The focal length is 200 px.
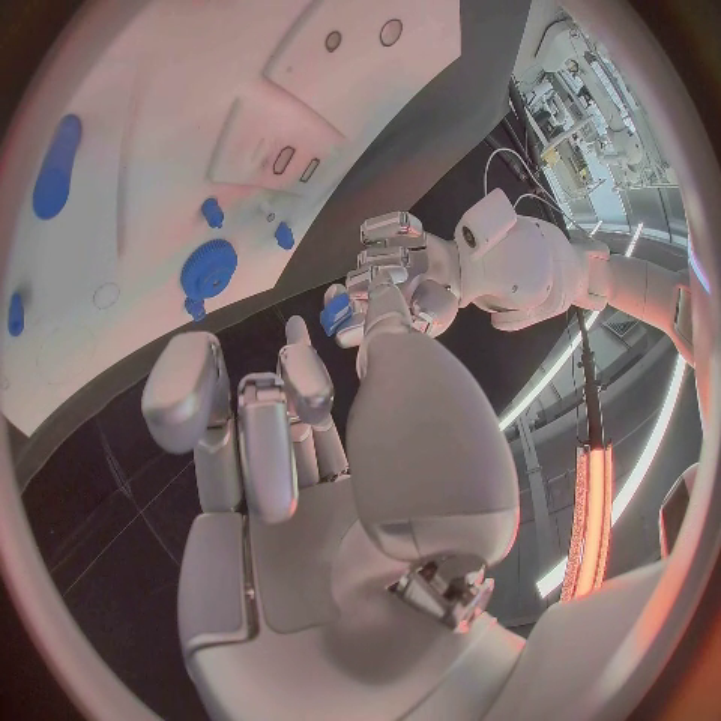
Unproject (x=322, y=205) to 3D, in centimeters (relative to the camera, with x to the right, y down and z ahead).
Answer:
(-4.3, -16.7, 24.1)

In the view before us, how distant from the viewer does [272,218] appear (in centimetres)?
16.8

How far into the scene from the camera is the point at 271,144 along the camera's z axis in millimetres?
109

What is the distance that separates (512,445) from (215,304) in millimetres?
3221

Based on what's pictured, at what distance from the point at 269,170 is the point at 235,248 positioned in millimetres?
86

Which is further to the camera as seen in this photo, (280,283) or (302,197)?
(280,283)

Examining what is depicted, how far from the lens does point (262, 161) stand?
0.115 meters

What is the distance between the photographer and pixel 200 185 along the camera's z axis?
0.097 m

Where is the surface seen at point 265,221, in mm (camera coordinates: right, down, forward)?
(-96, -120, 187)

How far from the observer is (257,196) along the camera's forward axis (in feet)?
0.492

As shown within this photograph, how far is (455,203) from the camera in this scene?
1.704ft

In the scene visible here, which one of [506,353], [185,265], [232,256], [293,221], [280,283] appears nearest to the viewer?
[185,265]

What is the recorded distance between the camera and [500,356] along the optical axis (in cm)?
93.0

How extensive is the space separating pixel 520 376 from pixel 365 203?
47.29 inches

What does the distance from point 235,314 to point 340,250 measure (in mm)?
263

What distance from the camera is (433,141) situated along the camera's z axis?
26.2 centimetres

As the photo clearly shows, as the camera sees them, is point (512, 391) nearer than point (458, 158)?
No

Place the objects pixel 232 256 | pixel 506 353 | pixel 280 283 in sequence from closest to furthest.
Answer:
pixel 232 256 < pixel 280 283 < pixel 506 353

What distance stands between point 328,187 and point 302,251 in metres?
0.119

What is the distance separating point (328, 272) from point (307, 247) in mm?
208

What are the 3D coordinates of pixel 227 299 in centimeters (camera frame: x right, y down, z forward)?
(-17.8, -6.8, 24.8)

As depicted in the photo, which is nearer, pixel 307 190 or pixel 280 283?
pixel 307 190

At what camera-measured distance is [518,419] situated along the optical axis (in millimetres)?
2141
